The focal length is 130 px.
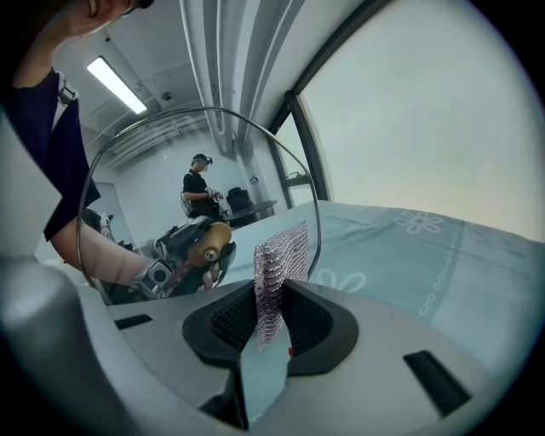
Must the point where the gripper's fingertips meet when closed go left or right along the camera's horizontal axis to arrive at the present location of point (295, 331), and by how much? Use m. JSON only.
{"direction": "right", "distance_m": 0.025}

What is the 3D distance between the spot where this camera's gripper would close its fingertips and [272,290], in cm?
2.0

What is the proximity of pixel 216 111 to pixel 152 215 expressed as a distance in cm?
271.0

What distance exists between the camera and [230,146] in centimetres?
246.8

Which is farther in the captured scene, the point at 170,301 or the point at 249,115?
the point at 249,115

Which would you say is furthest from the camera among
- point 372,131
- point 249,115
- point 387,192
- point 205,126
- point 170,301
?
point 205,126

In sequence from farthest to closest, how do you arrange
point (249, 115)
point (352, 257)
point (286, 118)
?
point (249, 115), point (286, 118), point (352, 257)

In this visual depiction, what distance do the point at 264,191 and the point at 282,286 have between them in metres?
2.16

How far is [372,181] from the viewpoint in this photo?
2.400 ft

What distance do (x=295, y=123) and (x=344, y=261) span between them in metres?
1.32

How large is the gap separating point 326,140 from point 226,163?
2356mm

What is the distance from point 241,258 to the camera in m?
0.43

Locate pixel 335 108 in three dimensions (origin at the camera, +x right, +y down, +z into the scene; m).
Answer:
(0.473, -0.791, 0.723)

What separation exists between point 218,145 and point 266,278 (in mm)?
2787

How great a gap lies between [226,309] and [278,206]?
82.21 inches

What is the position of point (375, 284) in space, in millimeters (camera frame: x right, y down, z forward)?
(184, 122, 177)

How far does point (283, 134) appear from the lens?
4.984 ft

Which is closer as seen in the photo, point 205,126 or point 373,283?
point 373,283

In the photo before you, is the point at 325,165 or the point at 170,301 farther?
the point at 325,165

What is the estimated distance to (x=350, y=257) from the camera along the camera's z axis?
10.54 inches

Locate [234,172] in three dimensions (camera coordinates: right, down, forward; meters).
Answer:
(-0.843, -1.000, 2.797)

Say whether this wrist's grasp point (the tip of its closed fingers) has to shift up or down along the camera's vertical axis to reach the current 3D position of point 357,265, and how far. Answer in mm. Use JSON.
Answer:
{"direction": "down", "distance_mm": 53}

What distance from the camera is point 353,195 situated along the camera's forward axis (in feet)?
3.10

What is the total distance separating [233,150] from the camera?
2.62 m

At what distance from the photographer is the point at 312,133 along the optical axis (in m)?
1.08

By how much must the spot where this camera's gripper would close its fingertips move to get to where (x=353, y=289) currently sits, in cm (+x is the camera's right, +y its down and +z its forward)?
(15.3, 7.8, 8.1)

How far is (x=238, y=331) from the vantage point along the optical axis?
0.07m
